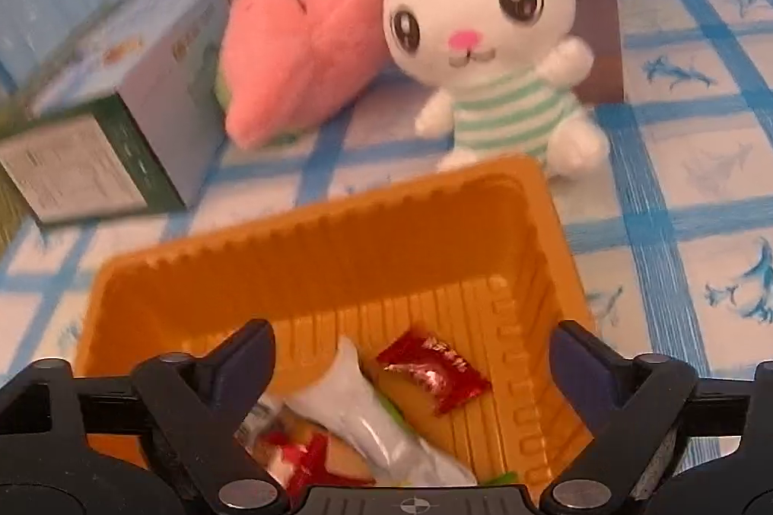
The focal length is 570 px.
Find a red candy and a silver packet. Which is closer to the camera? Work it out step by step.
Red candy: pixel (431, 369), depth ~ 27.7 cm
Silver packet: pixel (370, 420), depth ~ 25.1 cm
Depths: 25.1 < 27.7
Closer: silver packet
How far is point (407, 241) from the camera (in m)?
0.306
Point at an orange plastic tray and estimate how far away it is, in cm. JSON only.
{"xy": [233, 276], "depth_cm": 31.8}
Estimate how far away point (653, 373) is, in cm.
8.6
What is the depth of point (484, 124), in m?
0.339
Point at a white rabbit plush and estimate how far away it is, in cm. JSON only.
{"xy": [483, 33], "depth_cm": 30.9}
